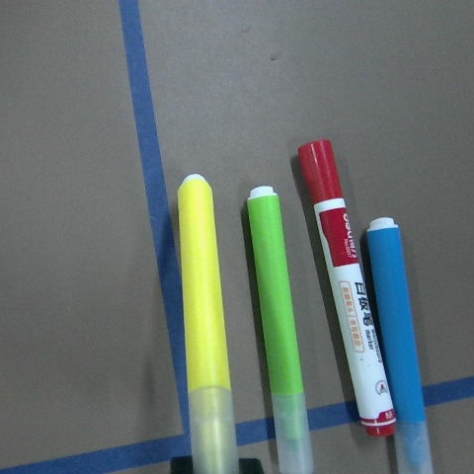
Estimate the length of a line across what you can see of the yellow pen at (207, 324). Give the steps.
Actual size ≈ 1.5 cm
Edge pixels: (184, 326), (224, 323)
Size in the image = sqrt((224 - 184)^2 + (326 - 323)^2) = 40 px
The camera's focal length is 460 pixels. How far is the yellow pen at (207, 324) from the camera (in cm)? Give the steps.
Depth = focal length * actual size / size in the image = 460 * 1.5 / 40 = 17.2 cm
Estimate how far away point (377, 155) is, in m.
0.25
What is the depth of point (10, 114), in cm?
22.0
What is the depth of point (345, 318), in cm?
22.0
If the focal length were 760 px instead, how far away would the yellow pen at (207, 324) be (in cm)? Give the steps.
Depth = focal length * actual size / size in the image = 760 * 1.5 / 40 = 28.5 cm
